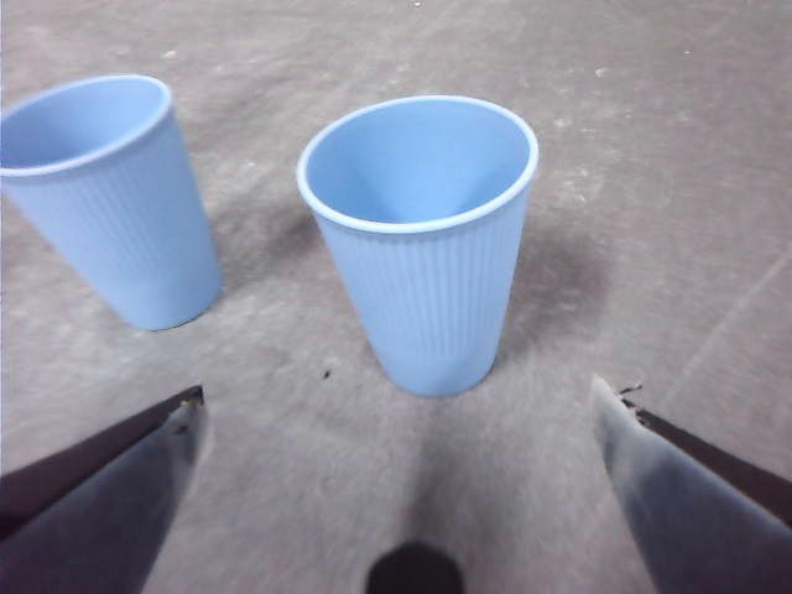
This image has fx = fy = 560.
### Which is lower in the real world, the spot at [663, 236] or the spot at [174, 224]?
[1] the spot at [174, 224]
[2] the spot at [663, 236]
[2] the spot at [663, 236]

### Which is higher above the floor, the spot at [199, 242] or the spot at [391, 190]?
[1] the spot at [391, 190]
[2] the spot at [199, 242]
[1] the spot at [391, 190]

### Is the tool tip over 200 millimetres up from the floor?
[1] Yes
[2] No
[2] No

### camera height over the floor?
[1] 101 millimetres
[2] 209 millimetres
[2] 209 millimetres

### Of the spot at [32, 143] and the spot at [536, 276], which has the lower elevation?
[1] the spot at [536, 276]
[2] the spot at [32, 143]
[1] the spot at [536, 276]

